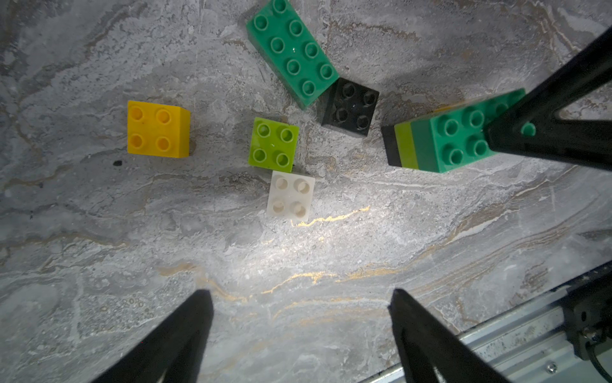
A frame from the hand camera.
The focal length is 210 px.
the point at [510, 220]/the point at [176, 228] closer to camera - the point at [176, 228]
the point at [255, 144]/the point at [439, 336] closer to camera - the point at [439, 336]
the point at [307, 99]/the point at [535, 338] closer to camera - the point at [307, 99]
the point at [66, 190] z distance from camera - 15.5 cm
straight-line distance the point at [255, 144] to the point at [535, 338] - 34.8 cm
